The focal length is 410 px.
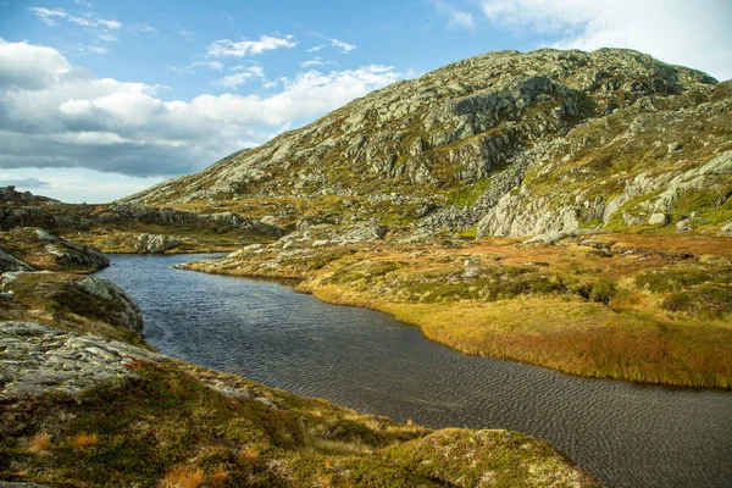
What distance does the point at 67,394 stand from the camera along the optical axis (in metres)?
17.0

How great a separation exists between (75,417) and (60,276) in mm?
47627

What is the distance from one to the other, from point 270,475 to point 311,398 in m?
18.4

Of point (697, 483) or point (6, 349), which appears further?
point (697, 483)

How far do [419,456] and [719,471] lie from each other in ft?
66.9

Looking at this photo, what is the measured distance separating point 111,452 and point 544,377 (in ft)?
125

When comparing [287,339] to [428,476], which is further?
[287,339]

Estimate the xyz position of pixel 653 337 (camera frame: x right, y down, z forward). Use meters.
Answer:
(31.77, 10.32, 45.16)

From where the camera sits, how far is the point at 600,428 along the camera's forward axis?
30.6 meters

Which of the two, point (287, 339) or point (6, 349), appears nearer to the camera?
point (6, 349)

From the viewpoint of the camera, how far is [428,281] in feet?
255

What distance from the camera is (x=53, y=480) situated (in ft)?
39.3

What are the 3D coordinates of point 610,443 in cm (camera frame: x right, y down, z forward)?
(1703, 1389, 2844)

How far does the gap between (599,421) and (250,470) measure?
2832 cm

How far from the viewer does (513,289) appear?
67312mm

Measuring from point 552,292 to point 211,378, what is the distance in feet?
176

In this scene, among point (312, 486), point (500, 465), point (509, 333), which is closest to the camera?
point (312, 486)

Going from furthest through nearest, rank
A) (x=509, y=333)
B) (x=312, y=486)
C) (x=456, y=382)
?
(x=509, y=333), (x=456, y=382), (x=312, y=486)

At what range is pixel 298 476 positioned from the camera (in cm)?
1535

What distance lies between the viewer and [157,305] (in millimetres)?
75938

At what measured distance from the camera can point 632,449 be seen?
2759cm

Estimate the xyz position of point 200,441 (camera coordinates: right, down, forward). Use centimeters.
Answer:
(-684, 816, 1691)

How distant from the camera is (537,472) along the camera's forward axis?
1666 cm
